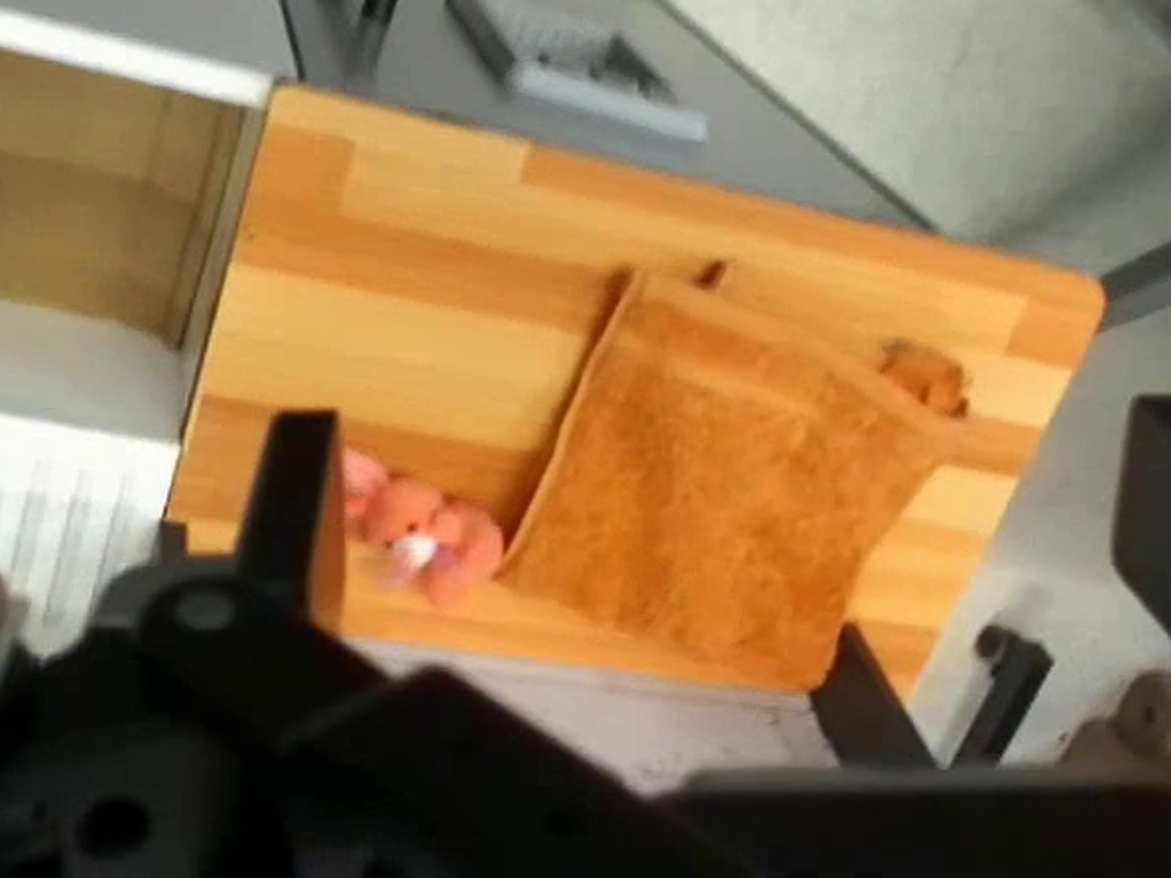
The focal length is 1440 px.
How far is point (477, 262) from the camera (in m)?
0.596
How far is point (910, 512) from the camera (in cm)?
68.4
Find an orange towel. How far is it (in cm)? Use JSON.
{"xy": [744, 461], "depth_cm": 62.9}
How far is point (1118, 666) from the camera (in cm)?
160.8
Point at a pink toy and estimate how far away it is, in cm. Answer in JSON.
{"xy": [437, 536], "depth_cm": 62.7}
